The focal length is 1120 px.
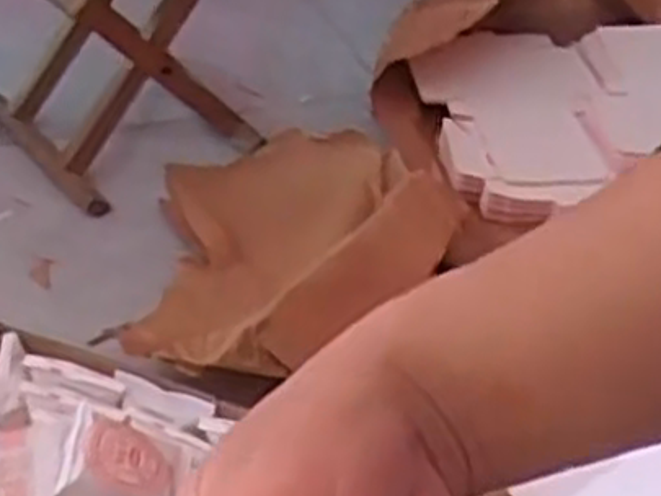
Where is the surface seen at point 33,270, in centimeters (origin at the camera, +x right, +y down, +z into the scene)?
(-30.8, 2.2, 117.1)

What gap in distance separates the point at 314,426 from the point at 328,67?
1.302 metres

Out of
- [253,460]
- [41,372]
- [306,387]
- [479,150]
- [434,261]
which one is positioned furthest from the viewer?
[479,150]

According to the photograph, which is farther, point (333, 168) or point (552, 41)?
point (552, 41)

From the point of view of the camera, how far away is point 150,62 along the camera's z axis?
3.982 feet

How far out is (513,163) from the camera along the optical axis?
1.329 m

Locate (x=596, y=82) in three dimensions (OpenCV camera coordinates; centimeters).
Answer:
(34.2, -21.2, 142.1)

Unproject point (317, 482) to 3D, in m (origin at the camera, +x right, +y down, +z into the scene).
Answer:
(-0.003, 0.047, 0.231)

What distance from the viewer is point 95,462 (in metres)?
0.785

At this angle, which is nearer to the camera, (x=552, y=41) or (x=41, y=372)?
(x=41, y=372)

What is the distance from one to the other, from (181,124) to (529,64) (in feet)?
1.510

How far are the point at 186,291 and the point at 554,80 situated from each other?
606 millimetres

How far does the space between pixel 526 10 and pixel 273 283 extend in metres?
0.563

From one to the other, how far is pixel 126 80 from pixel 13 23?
49.7cm

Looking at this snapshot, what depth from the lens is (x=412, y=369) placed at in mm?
278

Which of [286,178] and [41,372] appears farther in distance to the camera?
[286,178]

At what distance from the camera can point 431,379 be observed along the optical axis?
0.279 metres

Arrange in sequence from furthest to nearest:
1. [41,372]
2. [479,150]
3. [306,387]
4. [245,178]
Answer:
[479,150] > [245,178] > [41,372] > [306,387]

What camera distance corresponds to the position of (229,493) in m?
0.228

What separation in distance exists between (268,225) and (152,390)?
1.048 feet

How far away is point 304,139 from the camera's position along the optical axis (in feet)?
4.275

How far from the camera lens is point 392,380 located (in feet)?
0.877

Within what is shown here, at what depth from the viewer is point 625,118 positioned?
4.439 feet
